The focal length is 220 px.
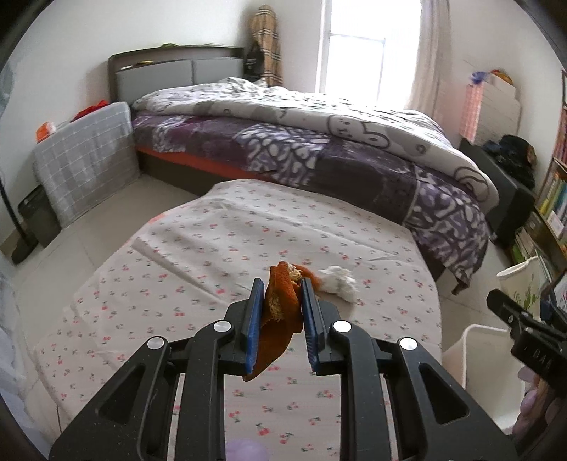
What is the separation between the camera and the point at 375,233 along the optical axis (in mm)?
435

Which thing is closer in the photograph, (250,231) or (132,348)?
(132,348)

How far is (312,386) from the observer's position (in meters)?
0.220

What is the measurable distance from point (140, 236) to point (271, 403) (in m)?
0.392

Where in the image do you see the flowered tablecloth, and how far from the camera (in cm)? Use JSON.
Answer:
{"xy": [198, 248], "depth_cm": 37.8}

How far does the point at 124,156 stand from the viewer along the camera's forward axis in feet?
3.275

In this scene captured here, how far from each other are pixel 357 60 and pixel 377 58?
0.810 ft

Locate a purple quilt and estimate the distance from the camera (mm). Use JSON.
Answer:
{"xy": [319, 149], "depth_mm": 572}

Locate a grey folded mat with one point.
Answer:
[85,156]

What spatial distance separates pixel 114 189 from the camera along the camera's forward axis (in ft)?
3.335

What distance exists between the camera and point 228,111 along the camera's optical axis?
0.824 m

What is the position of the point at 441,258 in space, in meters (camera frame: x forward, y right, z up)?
(0.448, 0.402, -0.068)

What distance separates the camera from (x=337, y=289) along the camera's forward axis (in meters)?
0.312

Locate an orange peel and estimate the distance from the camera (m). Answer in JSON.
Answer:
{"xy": [280, 309], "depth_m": 0.103}

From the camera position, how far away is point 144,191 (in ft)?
3.421

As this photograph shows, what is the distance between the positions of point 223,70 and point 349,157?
1985 mm

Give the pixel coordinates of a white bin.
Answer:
(475,358)

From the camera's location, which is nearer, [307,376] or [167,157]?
[307,376]

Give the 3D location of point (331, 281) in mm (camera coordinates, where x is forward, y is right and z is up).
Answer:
(314, 71, -72)

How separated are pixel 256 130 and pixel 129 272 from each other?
1.921ft

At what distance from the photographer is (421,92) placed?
158.9cm

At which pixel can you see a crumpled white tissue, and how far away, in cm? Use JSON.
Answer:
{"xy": [340, 278], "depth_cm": 31.0}
